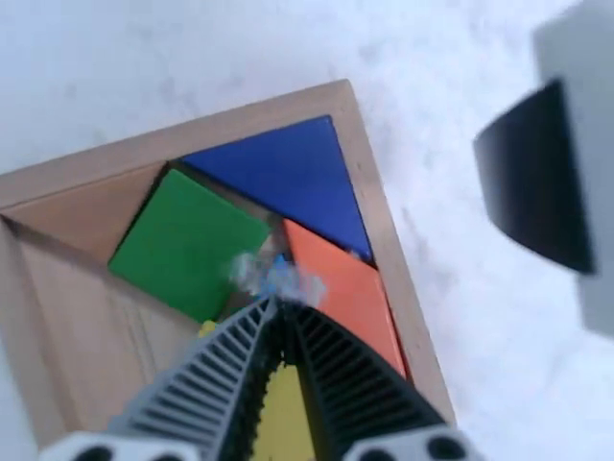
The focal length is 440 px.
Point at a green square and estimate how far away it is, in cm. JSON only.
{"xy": [179, 247], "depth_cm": 12.0}
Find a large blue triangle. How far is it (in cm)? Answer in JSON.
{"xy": [289, 168], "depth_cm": 12.4}
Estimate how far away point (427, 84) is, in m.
0.131
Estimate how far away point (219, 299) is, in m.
0.122
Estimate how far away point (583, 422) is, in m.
0.143
